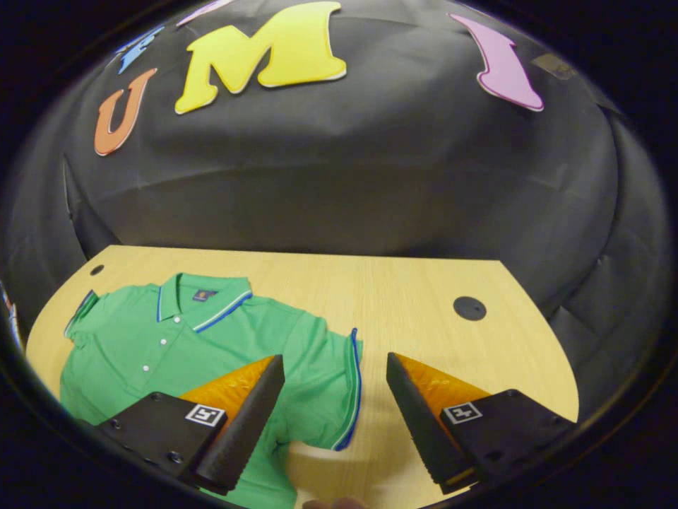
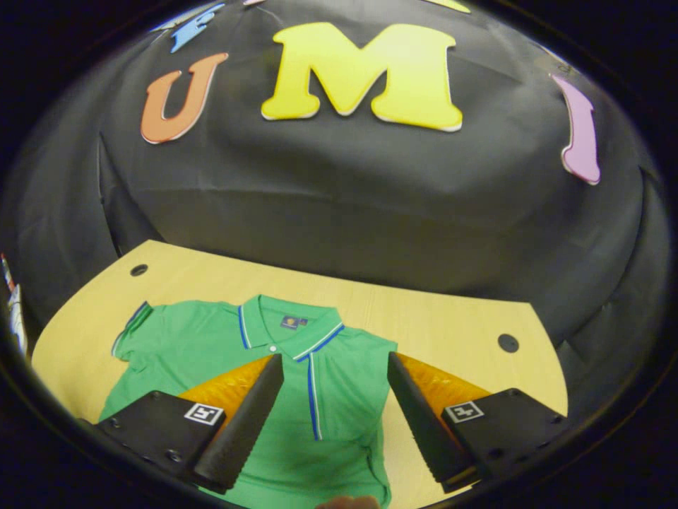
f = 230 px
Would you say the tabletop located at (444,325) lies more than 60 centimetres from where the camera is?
no
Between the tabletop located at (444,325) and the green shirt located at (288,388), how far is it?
28.3 centimetres
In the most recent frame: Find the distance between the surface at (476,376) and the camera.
25.1 centimetres
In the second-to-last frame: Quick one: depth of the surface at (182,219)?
40.2 centimetres
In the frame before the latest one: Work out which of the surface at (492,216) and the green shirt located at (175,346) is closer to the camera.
the green shirt located at (175,346)
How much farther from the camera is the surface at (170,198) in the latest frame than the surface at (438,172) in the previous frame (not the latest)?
13.0 centimetres
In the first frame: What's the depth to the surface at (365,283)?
33.1 centimetres
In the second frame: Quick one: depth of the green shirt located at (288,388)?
23.3 centimetres
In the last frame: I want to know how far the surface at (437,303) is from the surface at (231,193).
48.4 centimetres
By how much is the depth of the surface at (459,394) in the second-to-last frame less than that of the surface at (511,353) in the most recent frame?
20.4 centimetres
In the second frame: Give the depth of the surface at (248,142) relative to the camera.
35.7 centimetres
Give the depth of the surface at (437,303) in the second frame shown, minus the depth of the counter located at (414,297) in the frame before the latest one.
10.5 centimetres
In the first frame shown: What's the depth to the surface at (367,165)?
31.5 centimetres
